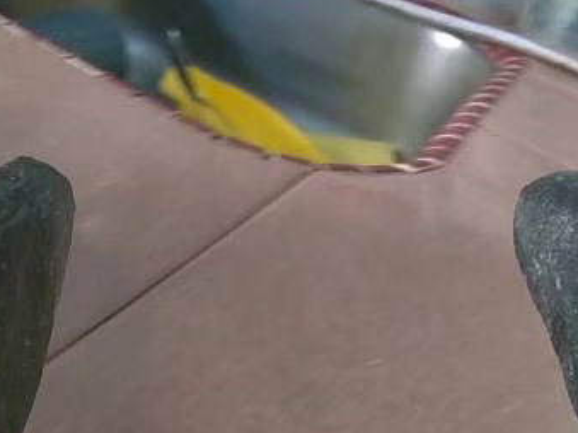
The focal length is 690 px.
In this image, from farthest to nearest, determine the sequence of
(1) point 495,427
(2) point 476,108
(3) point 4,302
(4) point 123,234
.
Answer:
(2) point 476,108 > (4) point 123,234 > (1) point 495,427 > (3) point 4,302

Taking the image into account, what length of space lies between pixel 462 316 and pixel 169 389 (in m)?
0.100

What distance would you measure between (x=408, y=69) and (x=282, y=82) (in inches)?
4.66

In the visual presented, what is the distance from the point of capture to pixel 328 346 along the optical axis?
0.192 m

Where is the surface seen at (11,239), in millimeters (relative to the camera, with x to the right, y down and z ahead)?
(-31, 3, 75)

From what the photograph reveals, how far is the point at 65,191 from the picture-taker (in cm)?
9.4

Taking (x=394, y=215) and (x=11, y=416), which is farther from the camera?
(x=394, y=215)

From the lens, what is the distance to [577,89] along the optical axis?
46.0cm

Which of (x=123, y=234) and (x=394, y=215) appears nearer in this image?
(x=123, y=234)

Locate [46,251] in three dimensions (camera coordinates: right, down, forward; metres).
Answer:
(-0.032, 0.004, 0.088)

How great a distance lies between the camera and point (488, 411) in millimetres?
189

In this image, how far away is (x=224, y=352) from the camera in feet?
0.588

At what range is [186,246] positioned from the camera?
21.0 centimetres

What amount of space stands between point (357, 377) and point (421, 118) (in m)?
0.399

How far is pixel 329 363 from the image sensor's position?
0.187m

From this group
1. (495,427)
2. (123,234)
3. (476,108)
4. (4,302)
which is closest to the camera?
(4,302)

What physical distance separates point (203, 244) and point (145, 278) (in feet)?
0.086

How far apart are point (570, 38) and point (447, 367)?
1.137ft

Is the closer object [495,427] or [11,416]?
[11,416]

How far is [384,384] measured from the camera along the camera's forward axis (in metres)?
0.186

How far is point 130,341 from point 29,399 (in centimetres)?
8.9

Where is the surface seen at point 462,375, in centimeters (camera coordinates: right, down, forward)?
(4.8, 4.4, 19.8)

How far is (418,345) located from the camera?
0.203 metres
